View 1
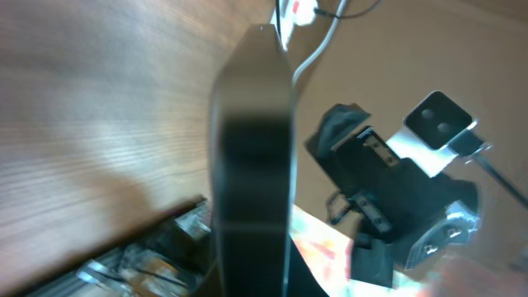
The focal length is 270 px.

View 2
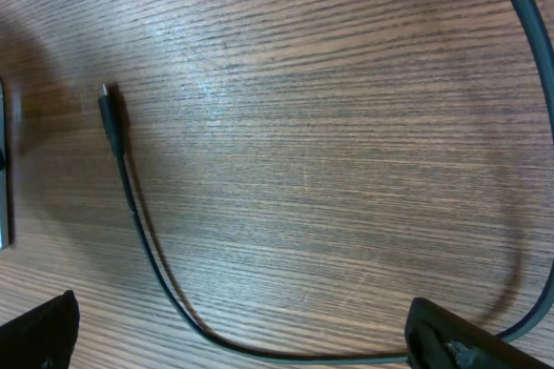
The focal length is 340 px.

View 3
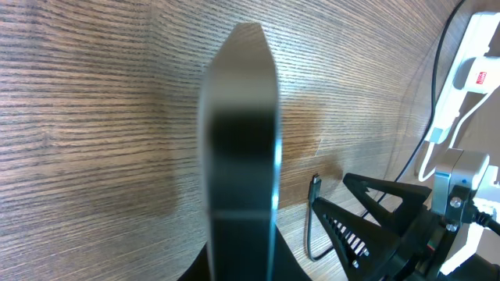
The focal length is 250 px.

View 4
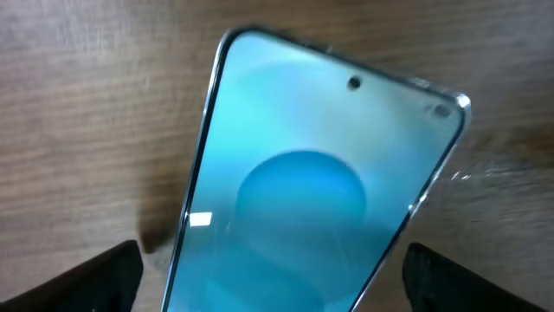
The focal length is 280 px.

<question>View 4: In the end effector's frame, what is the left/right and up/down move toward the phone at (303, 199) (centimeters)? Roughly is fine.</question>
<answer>I'd say 1 centimetre right and 2 centimetres up.</answer>
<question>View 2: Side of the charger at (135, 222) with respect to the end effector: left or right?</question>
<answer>Left!</answer>
